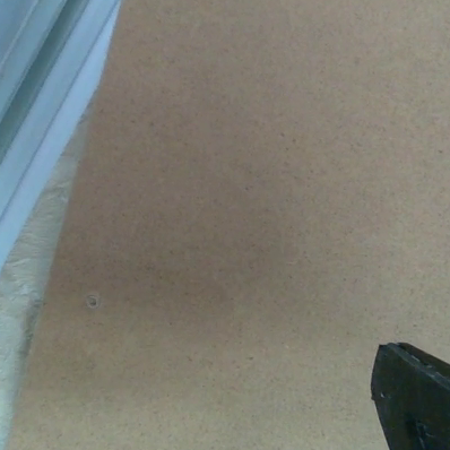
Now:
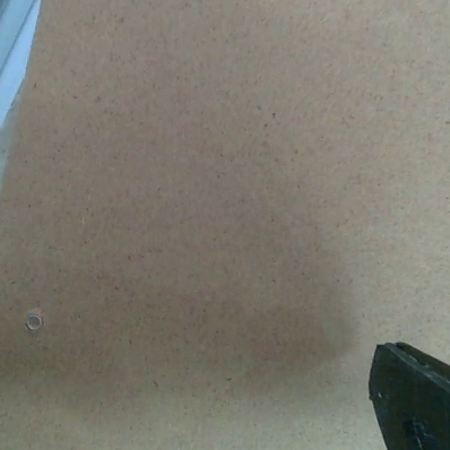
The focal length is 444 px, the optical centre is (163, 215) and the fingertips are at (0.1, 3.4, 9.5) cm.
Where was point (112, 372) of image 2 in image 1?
[154, 347]
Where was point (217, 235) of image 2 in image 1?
[244, 238]
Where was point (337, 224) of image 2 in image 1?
[345, 232]
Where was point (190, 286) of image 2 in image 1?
[221, 279]
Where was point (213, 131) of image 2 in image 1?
[244, 153]
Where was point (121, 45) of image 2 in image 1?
[171, 81]
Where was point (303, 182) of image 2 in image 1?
[317, 197]
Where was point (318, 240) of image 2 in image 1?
[328, 245]
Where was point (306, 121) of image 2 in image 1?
[321, 147]
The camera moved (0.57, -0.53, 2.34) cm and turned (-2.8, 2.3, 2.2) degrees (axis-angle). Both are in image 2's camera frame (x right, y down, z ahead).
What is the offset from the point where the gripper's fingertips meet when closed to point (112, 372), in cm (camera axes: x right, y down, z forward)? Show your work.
Match in image 1: (154, 347)
Lens distortion: small
With the camera's turn undone = (154, 347) rotated by (2.8, -2.3, -2.2) degrees = (141, 324)
Parallax in y = 324 − 372 = -48 px
Pixels from centre = 324 − 215 = 109 px
Depth = (focal length × move down − pixels from centre × move ahead) / parallax = (444 × (-0.53) − 109 × 2.34) / (-48) = (-235.32 − 255.06) / (-48) = -490.38 / (-48) = 10.2 cm
Right of the camera = (x − centre x) × depth / focal length = (112 − 163) × 10.2 / 444 = -1.2 cm
Down from the camera = (y − centre y) × depth / focal length = (372 − 215) × 10.2 / 444 = 3.6 cm
From the fingertips = (right, down, depth) − fingertips = (-1.2, 3.6, 10.2) − (0.1, 3.4, 9.5) = (-1.3, 0.2, 0.7) cm
Is that point where the fingertips would close? yes
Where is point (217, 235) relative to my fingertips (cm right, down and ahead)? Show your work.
Match in image 1: (244, 238)
Lens distortion: small
With the camera's turn undone = (244, 238) rotated by (2.8, -2.3, -2.2) degrees = (226, 213)
Parallax in y = 213 − 235 = -22 px
Pixels from centre = 213 − 215 = -2 px
Depth = (focal length × move down − pixels from centre × move ahead) / parallax = (444 × (-0.53) − (-2) × 2.34) / (-22) = (-235.32 − (-4.68)) / (-22) = -230.64 / (-22) = 10.5 cm
Right of the camera = (x − centre x) × depth / focal length = (217 − 163) × 10.5 / 444 = 1.3 cm
Down from the camera = (y − centre y) × depth / focal length = (235 − 215) × 10.5 / 444 = 0.5 cm
From the fingertips = (right, down, depth) − fingertips = (1.3, 0.5, 10.5) − (0.1, 3.4, 9.5) = (1.2, -2.9, 1.0) cm
Is that point where the fingertips would close? no
